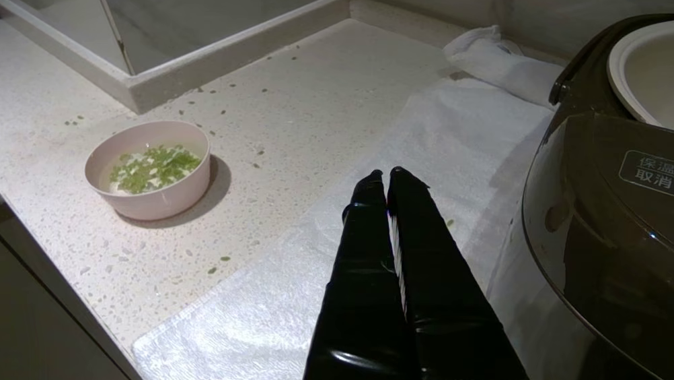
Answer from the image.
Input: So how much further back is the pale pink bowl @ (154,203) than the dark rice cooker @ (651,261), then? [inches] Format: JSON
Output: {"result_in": 11.0}
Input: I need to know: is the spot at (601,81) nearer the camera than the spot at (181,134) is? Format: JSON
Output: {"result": true}
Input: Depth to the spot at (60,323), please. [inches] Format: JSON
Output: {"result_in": 26.9}
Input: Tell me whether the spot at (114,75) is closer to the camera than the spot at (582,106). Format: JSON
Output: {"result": false}
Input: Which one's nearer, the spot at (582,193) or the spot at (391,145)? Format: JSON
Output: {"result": "spot at (582,193)"}
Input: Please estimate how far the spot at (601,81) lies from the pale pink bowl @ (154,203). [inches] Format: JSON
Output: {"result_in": 15.2}
